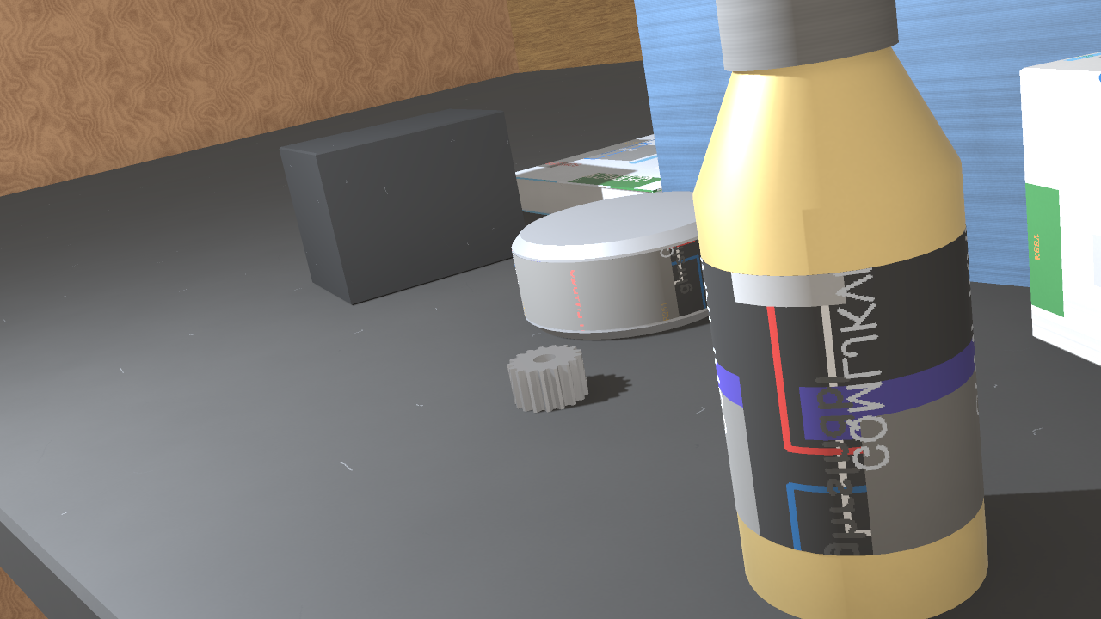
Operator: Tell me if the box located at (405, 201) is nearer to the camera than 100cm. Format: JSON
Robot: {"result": true}
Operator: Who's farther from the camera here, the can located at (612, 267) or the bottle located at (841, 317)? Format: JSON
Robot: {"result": "can"}
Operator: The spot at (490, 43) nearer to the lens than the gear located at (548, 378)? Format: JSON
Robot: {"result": false}
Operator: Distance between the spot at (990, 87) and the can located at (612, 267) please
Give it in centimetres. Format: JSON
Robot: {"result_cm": 13.4}
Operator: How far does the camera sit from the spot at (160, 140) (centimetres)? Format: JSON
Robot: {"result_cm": 142.9}
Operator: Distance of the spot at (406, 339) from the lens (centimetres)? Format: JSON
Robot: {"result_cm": 42.0}
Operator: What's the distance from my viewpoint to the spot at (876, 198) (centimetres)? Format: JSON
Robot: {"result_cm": 17.1}
